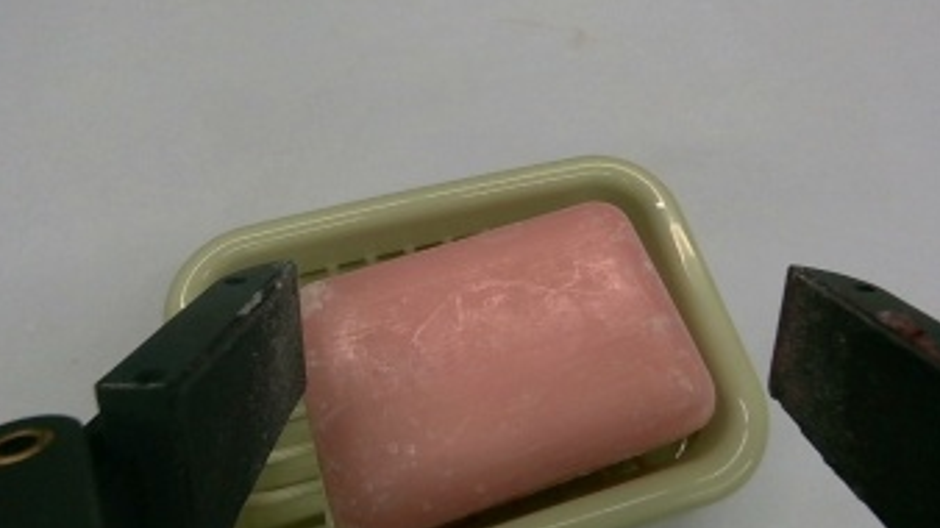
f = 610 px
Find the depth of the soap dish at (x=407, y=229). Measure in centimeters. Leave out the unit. 15.0
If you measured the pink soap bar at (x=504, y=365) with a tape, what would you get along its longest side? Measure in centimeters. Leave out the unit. 7.5
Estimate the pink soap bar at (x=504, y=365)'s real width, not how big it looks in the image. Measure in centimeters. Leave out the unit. 5.1
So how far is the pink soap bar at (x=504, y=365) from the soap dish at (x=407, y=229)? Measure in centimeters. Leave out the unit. 4.9
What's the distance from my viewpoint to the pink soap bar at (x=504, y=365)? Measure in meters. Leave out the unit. 0.117
